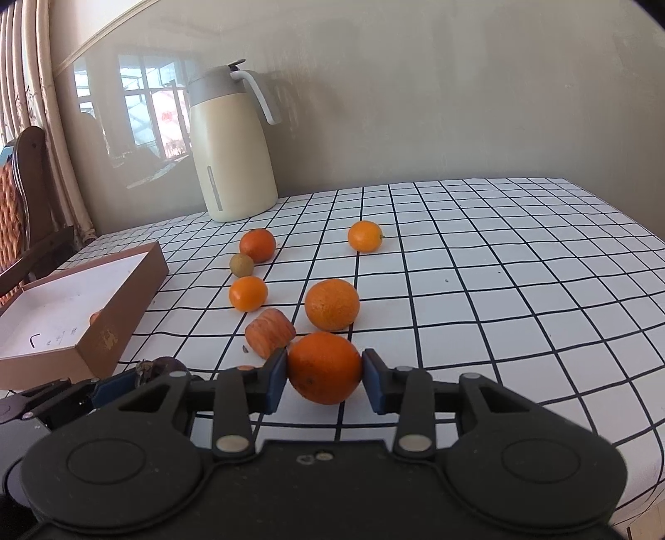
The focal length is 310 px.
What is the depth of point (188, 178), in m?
0.62
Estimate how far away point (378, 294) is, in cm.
25.8
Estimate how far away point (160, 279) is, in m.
0.35
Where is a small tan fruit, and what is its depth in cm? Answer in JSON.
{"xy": [241, 265], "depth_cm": 31.2}
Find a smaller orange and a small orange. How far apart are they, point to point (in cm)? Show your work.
Smaller orange: at (365, 237), depth: about 31.2 cm
Small orange: at (248, 293), depth: about 25.5 cm
Gap in the image plane: about 11.9 cm
Depth gap = 31.2 - 25.5 = 5.7 cm
Distance = sqrt(gap in the image plane^2 + depth gap^2) = sqrt(11.9^2 + 5.7^2) = 13.2 cm
